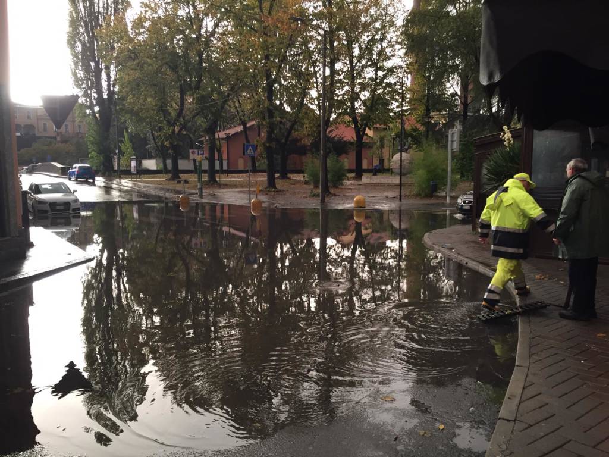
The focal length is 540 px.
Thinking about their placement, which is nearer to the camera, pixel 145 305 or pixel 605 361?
pixel 605 361

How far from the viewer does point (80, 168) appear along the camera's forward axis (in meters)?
54.7

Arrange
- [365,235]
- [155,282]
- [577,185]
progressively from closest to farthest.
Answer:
[577,185] < [155,282] < [365,235]

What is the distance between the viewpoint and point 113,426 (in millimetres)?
4168

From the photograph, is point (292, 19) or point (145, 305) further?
point (292, 19)

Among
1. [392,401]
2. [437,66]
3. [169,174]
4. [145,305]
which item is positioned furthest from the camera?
[169,174]

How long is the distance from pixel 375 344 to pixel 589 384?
217 cm

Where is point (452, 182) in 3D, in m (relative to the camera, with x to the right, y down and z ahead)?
(8.84, -2.76, 32.38)

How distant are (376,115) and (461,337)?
38.3 meters

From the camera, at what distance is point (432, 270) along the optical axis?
34.9 feet

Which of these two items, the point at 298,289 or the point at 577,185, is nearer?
the point at 577,185

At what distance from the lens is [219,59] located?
40.8 meters

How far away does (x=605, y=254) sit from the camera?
6.29 meters

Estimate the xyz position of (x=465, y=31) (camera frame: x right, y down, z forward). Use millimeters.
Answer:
(8921, -10860, 29906)

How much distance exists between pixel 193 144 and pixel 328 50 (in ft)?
110

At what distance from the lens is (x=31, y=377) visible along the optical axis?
17.3 ft

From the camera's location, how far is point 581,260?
6.41 meters

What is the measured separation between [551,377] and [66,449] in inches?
157

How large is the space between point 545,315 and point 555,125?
16.2ft

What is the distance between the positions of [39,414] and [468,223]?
692 inches

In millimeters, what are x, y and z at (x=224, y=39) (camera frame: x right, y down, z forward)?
(-5879, -13878, 39781)

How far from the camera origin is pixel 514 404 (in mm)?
4203

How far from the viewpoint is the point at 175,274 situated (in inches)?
402
